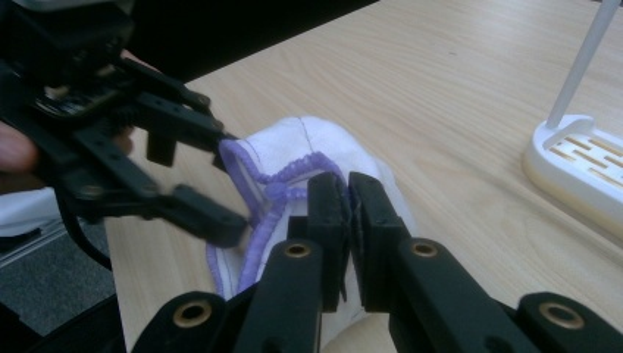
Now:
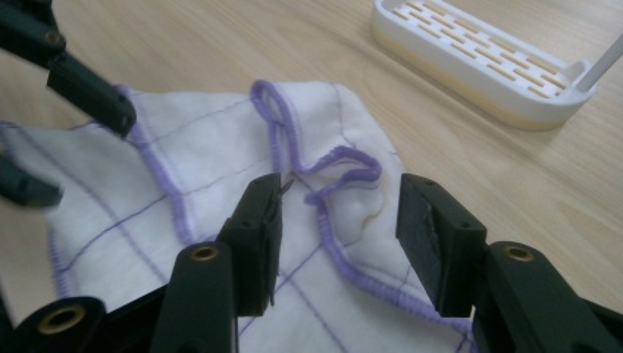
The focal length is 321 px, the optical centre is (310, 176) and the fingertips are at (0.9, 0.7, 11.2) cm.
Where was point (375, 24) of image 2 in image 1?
[531, 164]
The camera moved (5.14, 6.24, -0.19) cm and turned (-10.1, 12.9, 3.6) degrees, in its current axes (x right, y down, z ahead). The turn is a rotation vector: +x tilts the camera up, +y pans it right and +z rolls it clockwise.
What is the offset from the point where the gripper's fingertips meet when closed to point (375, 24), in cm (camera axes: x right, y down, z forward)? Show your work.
Same point in image 1: (531, 164)
Lens distortion: small
Without the rotation = (531, 164) rotated by (10.1, -12.9, -3.6) degrees = (438, 100)
Parallax in y = 100 - 24 = 76 px
Pixels from centre = 100 - 176 = -76 px
Depth = (focal length · move down - pixels from centre · move ahead) / parallax = (321 · 6.24 - (-76) · (-0.19)) / 76 = (2003.04 - 14.44) / 76 = 1988.6 / 76 = 26.2 cm
Right of the camera = (x - centre x) · depth / focal length = (375 - 310) · 26.2 / 321 = 5.3 cm
Down from the camera = (y - centre y) · depth / focal length = (24 - 176) · 26.2 / 321 = -12.4 cm
Offset = (right, down, depth) - fingertips = (5.3, -12.4, 26.2) - (0.9, 0.7, 11.2) = (4.4, -13.1, 15.0) cm
Between the fingers? no
